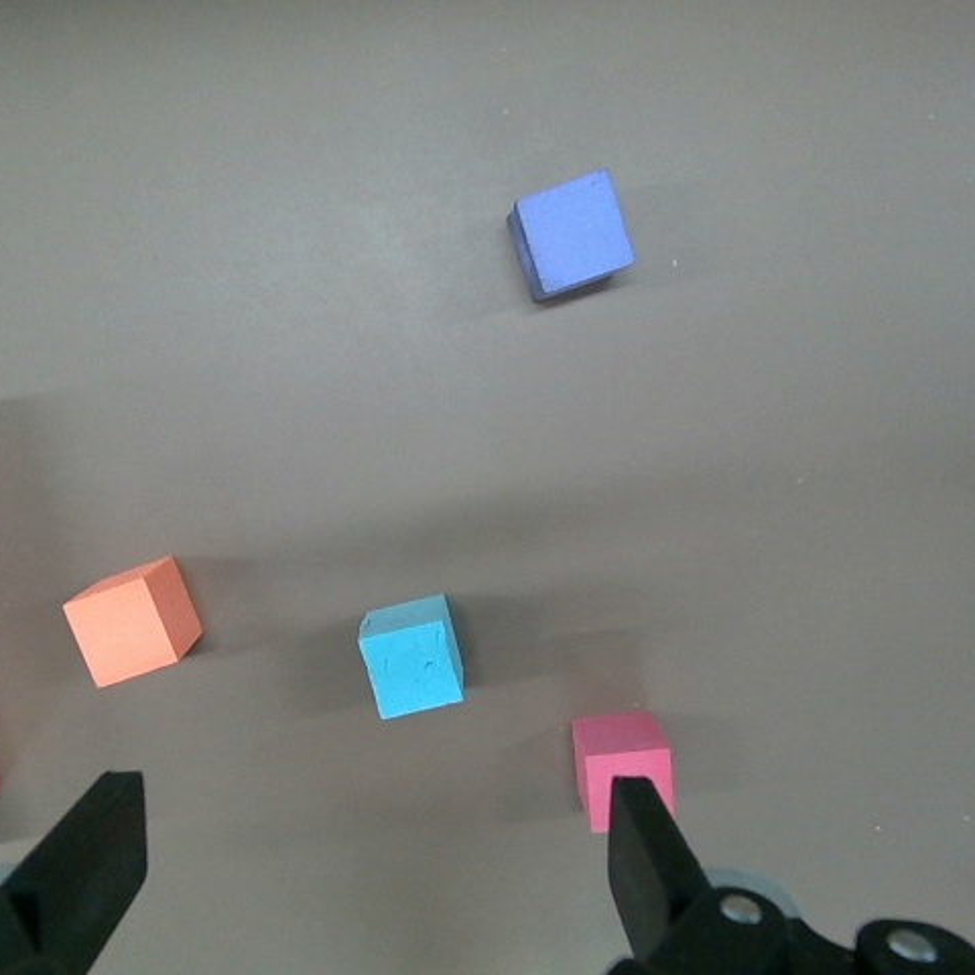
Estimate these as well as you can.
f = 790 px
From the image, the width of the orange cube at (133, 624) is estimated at 7.7 centimetres.
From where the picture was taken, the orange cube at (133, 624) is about 52.0 centimetres away.
